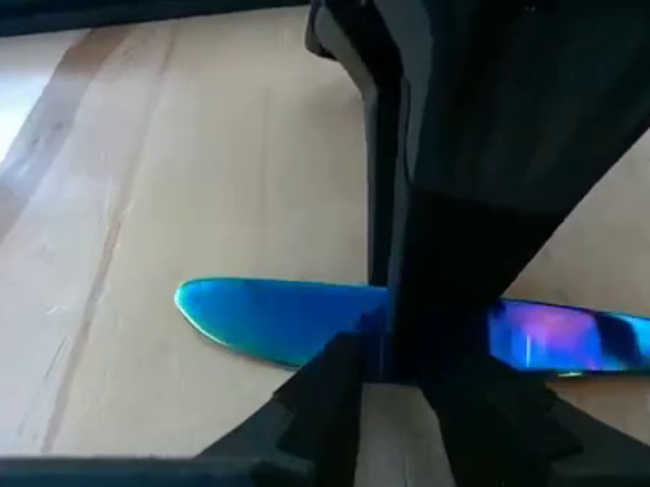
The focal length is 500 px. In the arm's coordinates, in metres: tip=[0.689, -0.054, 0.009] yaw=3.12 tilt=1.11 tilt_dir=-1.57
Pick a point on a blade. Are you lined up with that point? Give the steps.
Blade: at (275, 318)
Spot straight below the gripper: (399, 355)
Error right in the image ≈ -0.028 m
Error up in the image ≈ 0.011 m
Image right, in the arm's axes = (cos(yaw), sin(yaw)) = (cos(3.12), sin(3.12)) = (-1.000, 0.022)
Image up, in the arm's axes = (-sin(yaw), cos(yaw)) = (-0.022, -1.000)
Move = error right * image right + error up * image up = -0.028 * (-1.000, 0.022) + 0.011 * (-0.022, -1.000) = (0.028, -0.012) m
New position = tip + move = (0.689, -0.054) + (0.028, -0.012) = (0.717, -0.066) m
Distance to move = sqrt(0.028^2 + (-0.012)^2) = 0.030 m
Lined up (within 0.02 m)? 0.030 >= 0.02, so no
